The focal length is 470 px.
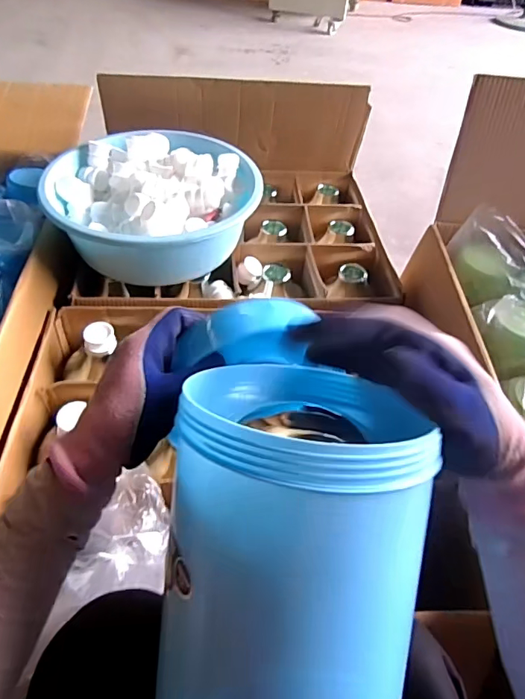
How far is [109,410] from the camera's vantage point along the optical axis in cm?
30.4

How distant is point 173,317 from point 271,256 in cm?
61.0

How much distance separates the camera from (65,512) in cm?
30.4

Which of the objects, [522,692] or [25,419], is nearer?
[522,692]

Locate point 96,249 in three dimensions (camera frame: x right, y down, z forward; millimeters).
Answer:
(-276, -169, 757)

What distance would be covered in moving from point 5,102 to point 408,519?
113.4 centimetres

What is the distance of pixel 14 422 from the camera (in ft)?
2.028

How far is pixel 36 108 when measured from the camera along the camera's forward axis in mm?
967

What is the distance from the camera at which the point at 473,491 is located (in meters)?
0.318

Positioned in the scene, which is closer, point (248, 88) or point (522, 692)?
point (522, 692)

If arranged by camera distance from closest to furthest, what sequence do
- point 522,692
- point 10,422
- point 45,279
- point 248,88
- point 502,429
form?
point 502,429, point 522,692, point 10,422, point 45,279, point 248,88

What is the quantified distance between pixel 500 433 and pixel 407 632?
0.411 feet

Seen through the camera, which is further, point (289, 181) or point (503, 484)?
point (289, 181)

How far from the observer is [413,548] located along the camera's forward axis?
0.892ft

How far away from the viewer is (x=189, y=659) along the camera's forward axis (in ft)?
0.910

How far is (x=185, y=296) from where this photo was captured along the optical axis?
850 mm

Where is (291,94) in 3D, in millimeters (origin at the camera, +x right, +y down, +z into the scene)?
(60, -541, 934)

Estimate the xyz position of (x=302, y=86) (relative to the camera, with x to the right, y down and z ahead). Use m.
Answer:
(0.083, -0.553, 0.926)

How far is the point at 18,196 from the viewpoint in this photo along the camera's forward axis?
86.3 cm

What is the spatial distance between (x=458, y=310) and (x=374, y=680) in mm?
559

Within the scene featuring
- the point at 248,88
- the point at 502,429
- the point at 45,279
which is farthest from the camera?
the point at 248,88

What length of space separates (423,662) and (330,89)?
962 mm

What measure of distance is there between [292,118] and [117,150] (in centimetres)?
39.4
